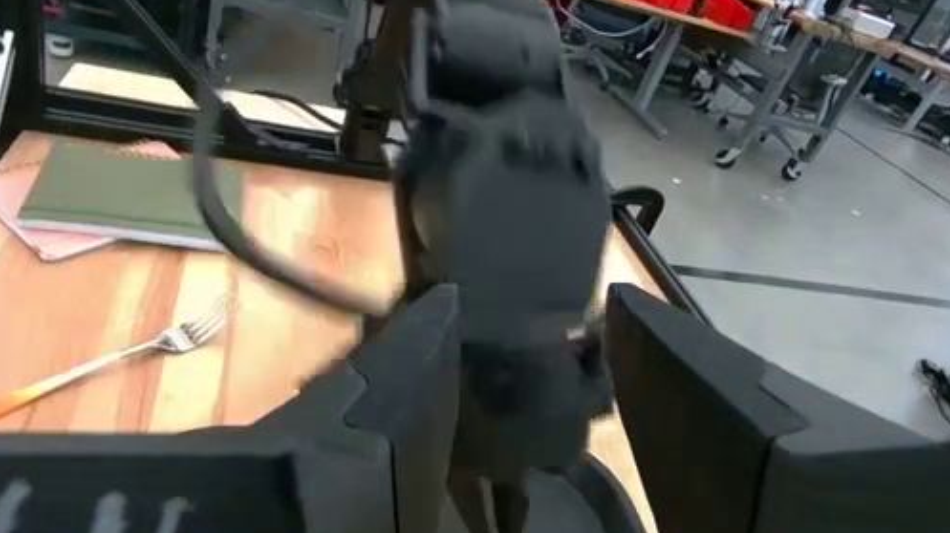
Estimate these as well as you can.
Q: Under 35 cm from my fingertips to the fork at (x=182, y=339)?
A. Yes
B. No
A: B
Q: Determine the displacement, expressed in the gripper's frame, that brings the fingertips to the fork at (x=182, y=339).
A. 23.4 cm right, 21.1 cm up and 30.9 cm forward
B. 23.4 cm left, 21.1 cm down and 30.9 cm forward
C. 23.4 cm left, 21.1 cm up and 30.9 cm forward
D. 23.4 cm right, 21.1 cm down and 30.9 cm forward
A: B
